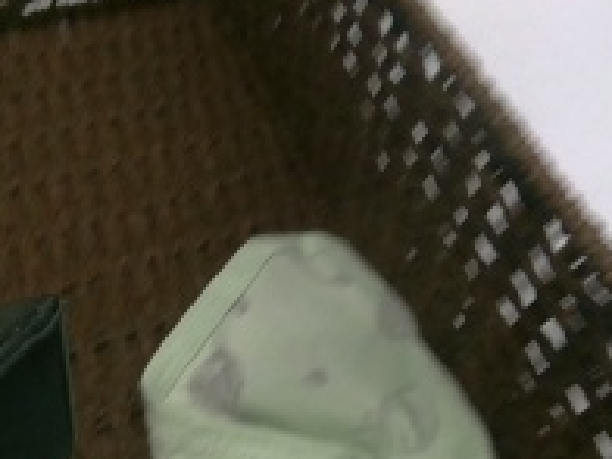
> Check if the point at [482, 410] is closer to camera than the point at [138, 79]. True or false?
True
> Check if the point at [457, 148] is closer to camera than the point at [282, 320]. True or false?
True
> Check if the point at [70, 301] is closer to camera than the point at [482, 426]. True or false?
False
> Work out how far the point at [557, 207] is from the camera's viewpoint. (Unit: inches)
5.3 in
> The point at [557, 207] from the point at [482, 410], distance (inches)?
3.0 in
> How far apart, point to point, are the point at [482, 426] and the point at [282, 320] (inches)?
3.0 in
